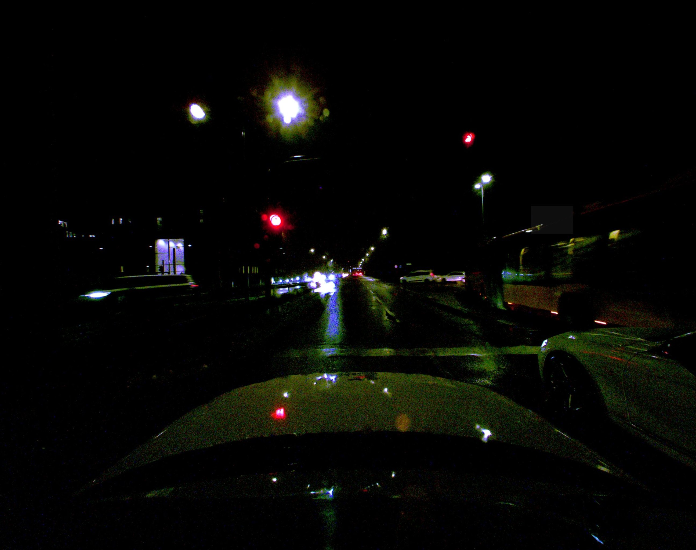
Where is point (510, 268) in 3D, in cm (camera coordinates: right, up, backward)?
(548, 16, -903)

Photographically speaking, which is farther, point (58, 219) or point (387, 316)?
point (387, 316)

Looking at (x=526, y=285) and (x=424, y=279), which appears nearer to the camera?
(x=526, y=285)

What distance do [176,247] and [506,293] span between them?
104ft

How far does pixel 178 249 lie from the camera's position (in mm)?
28710

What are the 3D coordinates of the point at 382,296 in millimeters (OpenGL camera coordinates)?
(1978, -1486, -17318)

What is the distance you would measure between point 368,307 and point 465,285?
434 inches

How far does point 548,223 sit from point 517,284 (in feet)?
7.29

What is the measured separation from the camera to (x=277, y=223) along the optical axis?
28.9 ft

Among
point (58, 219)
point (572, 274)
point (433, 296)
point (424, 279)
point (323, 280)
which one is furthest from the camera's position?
point (323, 280)

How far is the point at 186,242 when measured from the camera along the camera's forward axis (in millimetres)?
42638

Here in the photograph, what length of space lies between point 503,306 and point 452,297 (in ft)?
19.1

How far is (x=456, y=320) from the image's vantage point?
8.28 m

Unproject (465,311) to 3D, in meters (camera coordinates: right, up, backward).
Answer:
(4.41, -1.46, -10.20)

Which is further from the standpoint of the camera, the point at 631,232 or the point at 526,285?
the point at 526,285

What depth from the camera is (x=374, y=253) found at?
69.5 metres

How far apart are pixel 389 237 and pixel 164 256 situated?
42.2 meters

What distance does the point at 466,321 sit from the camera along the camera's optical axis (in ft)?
26.8

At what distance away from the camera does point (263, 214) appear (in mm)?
8890

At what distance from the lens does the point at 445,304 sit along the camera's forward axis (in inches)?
490

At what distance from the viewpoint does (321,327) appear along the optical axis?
7.59 meters

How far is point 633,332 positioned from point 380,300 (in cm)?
1221

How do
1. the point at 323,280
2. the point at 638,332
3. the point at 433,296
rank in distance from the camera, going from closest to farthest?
the point at 638,332 → the point at 433,296 → the point at 323,280
